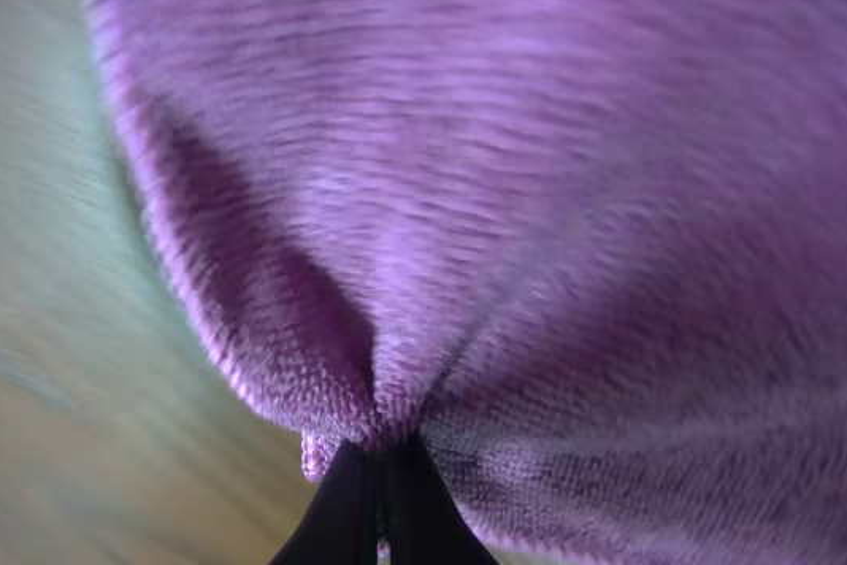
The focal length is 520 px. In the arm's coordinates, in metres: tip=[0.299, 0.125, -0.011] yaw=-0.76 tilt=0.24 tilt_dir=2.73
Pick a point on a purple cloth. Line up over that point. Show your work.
Purple cloth: pixel (514, 200)
Going straight down, the gripper lands at: (375, 448)
Gap right in the picture ≈ 0.018 m
Gap up in the picture ≈ 0.053 m
Picture right, in the arm's axes = (cos(yaw), sin(yaw)) = (cos(-0.76), sin(-0.76)) = (0.725, -0.689)
Picture up, in the arm's axes = (-sin(yaw), cos(yaw)) = (0.689, 0.725)
Move = gap right × picture right + gap up × picture up = 0.018 × (0.725, -0.689) + 0.053 × (0.689, 0.725) = (0.050, 0.026) m
New position = tip + move = (0.299, 0.125) + (0.050, 0.026) = (0.349, 0.151) m
Length of the move = √(0.050² + 0.026²) = 0.056 m
Lined up before moving (within 0.02 m)? 0.056 ≥ 0.02, so no
